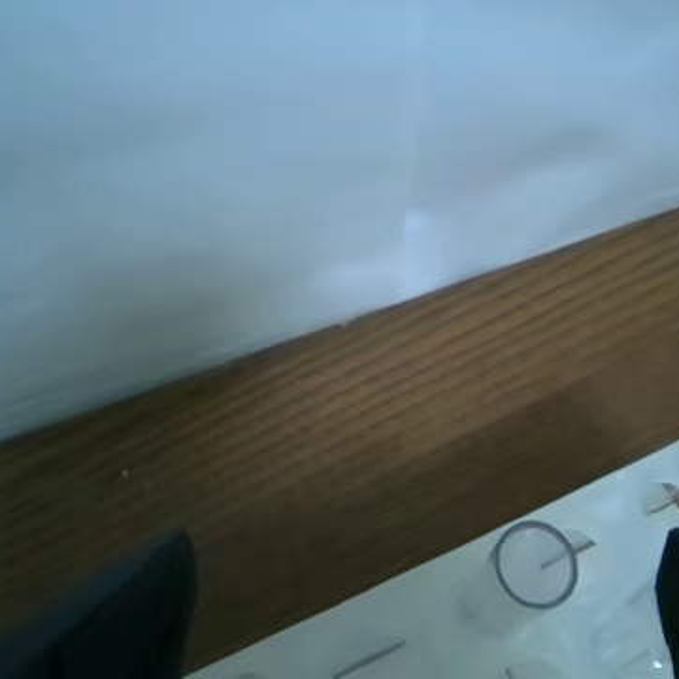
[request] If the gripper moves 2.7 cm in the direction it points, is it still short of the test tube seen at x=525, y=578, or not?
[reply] yep
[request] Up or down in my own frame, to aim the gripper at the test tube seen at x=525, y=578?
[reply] down
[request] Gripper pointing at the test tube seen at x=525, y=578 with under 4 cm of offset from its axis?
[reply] nope
